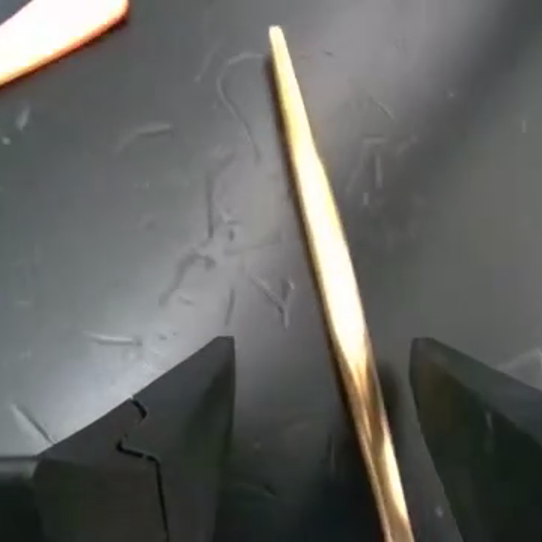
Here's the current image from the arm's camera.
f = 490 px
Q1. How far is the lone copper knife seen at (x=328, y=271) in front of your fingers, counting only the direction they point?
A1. 0.7 inches.

